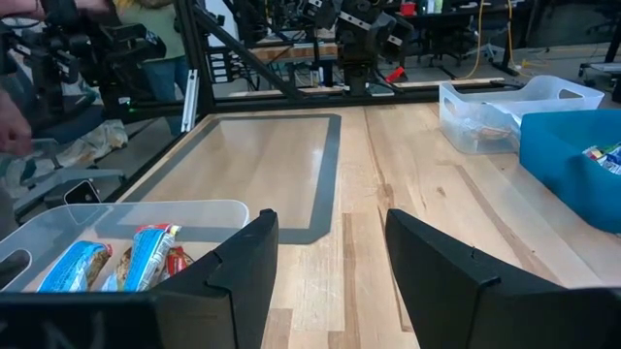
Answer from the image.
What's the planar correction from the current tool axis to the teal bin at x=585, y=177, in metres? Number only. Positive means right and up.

0.282, -0.065

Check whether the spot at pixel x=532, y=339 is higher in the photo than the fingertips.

no

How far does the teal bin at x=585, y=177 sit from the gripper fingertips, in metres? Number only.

0.359

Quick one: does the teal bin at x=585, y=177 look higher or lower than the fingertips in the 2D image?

higher

